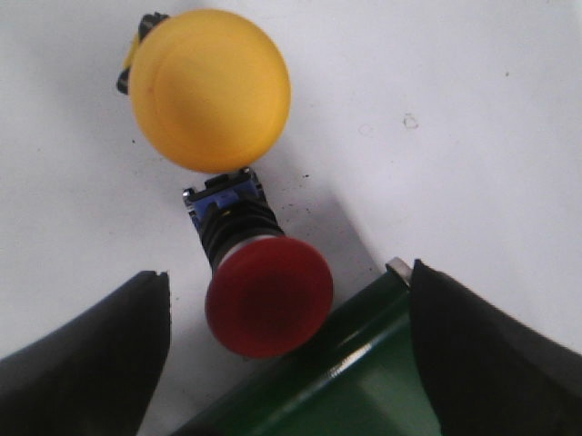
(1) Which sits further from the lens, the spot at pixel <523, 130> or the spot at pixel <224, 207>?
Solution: The spot at pixel <523, 130> lies farther out.
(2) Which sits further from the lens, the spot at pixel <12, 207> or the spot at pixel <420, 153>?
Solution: The spot at pixel <420, 153> lies farther out.
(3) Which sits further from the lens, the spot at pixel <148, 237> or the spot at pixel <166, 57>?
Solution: The spot at pixel <148, 237> lies farther out.
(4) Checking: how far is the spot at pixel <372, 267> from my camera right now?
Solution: I'd estimate 9.0 inches.
